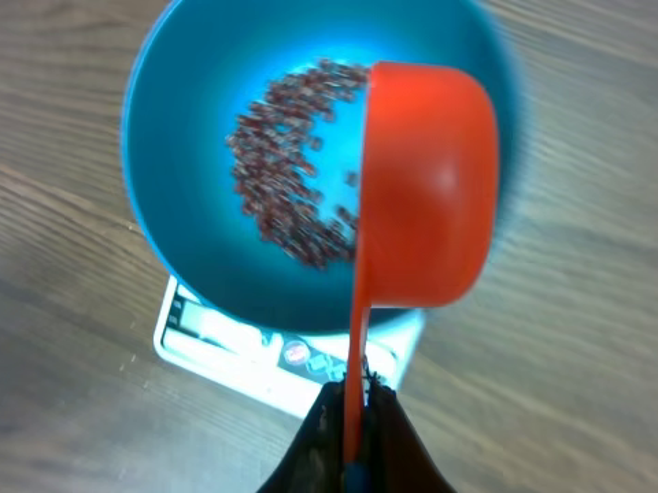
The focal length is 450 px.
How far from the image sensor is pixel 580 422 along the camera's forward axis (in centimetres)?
26.3

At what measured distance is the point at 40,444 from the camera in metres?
0.322

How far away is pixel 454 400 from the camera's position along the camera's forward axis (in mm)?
275

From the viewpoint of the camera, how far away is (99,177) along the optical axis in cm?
31.1

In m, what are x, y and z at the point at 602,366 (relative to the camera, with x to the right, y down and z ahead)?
(0.169, 0.074, 0.260)

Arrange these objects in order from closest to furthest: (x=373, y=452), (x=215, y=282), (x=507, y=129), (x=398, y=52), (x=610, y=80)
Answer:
(x=373, y=452) < (x=507, y=129) < (x=215, y=282) < (x=398, y=52) < (x=610, y=80)

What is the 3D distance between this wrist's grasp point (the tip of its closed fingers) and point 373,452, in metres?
0.023

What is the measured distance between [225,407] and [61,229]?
0.539 ft

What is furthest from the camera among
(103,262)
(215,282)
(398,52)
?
(103,262)

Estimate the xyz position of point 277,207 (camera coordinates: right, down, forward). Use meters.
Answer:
(-0.027, -0.021, 0.247)

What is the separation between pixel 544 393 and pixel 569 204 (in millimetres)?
119

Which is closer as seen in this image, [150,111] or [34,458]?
[150,111]

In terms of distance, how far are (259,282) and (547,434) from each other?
202 millimetres

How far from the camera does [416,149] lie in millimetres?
86

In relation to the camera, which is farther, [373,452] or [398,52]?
[398,52]

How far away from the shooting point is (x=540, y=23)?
26.2 cm

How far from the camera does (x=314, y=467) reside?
0.199 feet

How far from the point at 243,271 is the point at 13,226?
20.1cm

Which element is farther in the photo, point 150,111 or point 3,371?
point 3,371

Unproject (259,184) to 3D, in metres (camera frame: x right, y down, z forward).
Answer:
(-0.037, -0.034, 0.248)

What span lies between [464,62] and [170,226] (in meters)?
0.151

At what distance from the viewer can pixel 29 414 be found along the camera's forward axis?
0.323 meters

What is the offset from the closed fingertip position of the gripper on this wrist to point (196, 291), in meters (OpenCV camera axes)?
(-0.063, -0.016, 0.096)

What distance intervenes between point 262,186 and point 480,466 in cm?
21.8

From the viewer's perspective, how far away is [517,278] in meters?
0.267

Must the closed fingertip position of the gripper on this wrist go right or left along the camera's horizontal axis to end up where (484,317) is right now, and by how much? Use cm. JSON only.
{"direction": "right", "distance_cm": 8.9}

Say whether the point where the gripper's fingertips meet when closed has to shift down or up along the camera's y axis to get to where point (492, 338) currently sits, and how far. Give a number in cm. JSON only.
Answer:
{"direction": "down", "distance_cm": 2.4}
